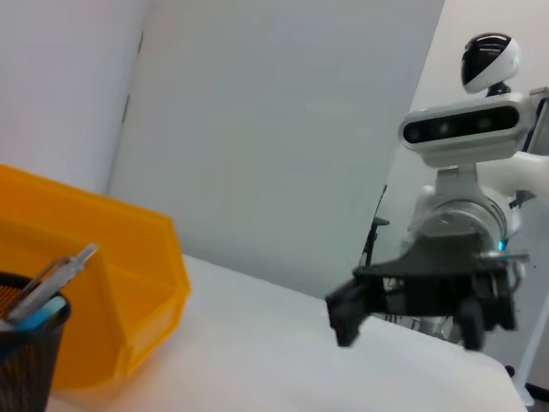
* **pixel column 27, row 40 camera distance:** 59.0 centimeters
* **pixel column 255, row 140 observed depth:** 86.0 centimeters
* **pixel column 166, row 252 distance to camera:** 52.0 centimeters
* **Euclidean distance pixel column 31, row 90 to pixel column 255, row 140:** 33.1 centimeters
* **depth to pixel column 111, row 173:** 90.5 centimeters
